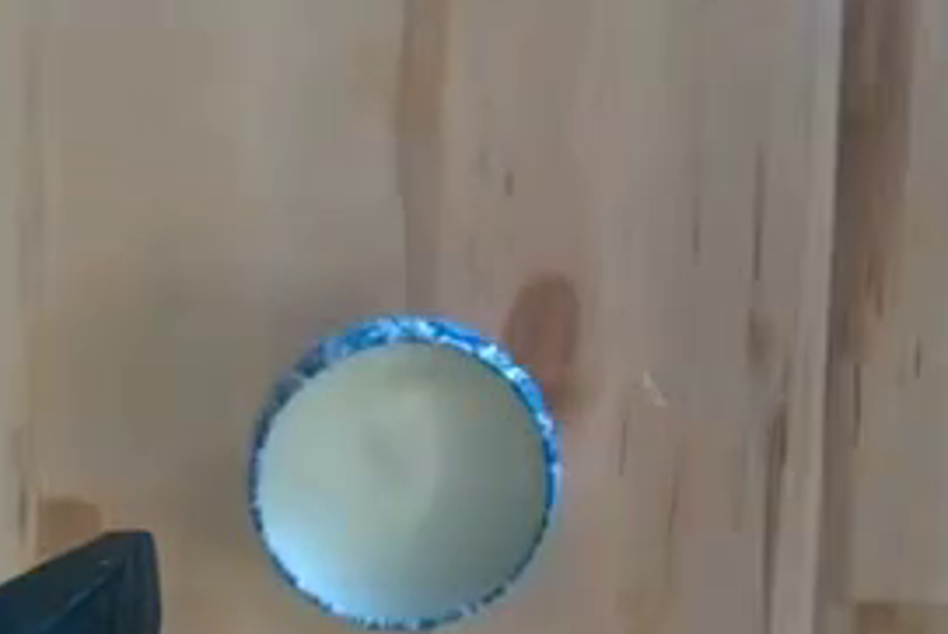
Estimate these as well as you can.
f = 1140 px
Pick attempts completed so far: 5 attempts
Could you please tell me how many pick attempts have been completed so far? So far, 5 attempts have been completed.
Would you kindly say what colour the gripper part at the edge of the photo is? Black or very dark
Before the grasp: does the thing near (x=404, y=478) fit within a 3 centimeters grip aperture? Nope
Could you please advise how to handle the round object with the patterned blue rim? Grip it gently and keep it level
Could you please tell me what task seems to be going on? Possibly approaching a round object
